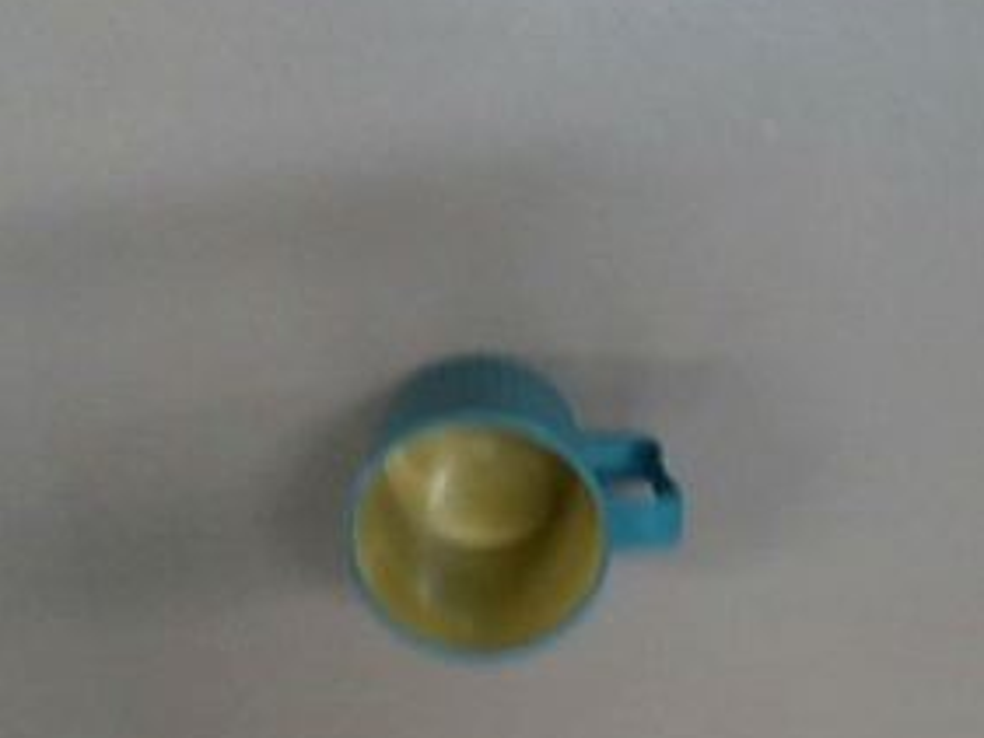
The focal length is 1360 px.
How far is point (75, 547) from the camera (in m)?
0.521
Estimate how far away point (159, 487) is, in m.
0.513
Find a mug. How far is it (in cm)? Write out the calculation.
Position in the image: (488, 519)
Endpoints: (431, 649), (570, 410)
Apparent span = √((570 - 431)² + (649 - 410)²) = 276 px
Real span ≈ 9.4 cm
Distance = focal length × real span / apparent span = 1360 × 9.4 / 276 = 46.3 cm
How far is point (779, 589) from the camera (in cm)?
52.4
